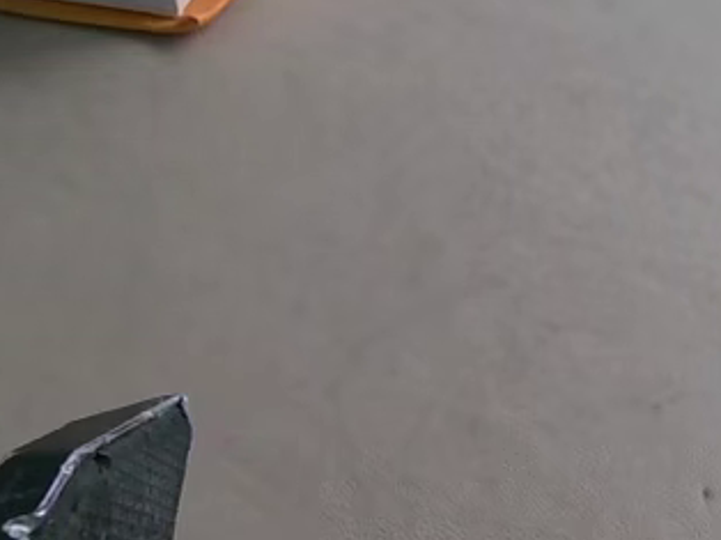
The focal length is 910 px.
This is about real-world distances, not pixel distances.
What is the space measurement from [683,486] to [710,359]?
0.092 feet

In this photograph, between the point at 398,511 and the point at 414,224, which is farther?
the point at 414,224

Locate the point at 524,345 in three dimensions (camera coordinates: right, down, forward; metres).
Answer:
(0.028, 0.013, 0.155)

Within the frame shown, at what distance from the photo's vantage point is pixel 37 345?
15.1 cm

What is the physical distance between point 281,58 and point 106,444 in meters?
0.144

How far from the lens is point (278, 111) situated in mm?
198

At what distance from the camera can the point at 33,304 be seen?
0.157m

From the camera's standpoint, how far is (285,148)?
189 mm

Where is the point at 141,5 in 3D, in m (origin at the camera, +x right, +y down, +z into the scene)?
(-0.049, -0.059, 0.212)

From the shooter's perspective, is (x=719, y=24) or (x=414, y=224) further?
(x=719, y=24)

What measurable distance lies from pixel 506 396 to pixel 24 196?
0.098 m

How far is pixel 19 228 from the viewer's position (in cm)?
17.1

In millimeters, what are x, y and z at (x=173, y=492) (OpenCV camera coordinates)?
(-20, 24, 98)

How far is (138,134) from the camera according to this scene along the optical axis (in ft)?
0.625

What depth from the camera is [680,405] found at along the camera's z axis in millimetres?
147

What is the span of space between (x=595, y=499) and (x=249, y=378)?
5.8 cm

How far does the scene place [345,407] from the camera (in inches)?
5.72

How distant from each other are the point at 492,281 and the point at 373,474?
0.047 meters

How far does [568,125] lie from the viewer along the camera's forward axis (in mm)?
200

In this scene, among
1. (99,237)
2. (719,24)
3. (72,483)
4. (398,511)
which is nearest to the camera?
(72,483)

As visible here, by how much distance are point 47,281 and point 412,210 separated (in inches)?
2.67

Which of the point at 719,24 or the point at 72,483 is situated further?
the point at 719,24

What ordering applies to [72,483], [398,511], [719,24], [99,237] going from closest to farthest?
[72,483], [398,511], [99,237], [719,24]
